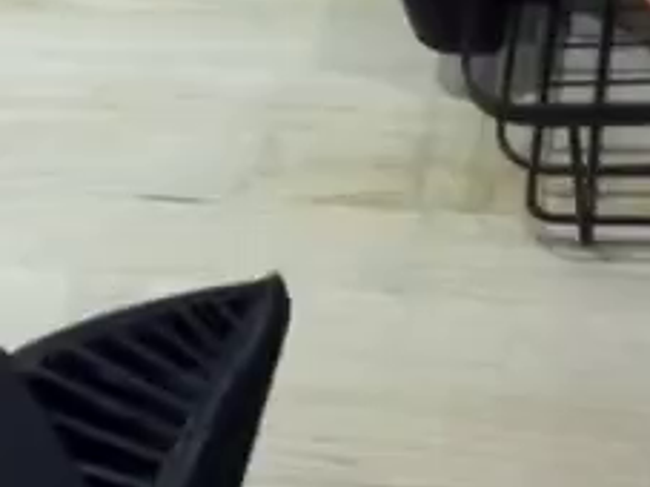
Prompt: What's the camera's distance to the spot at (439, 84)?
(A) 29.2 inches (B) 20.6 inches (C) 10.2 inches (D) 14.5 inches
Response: B

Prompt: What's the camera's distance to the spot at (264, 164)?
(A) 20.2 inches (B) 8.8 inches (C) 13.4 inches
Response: A

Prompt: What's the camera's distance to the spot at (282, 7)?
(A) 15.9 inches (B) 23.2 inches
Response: B

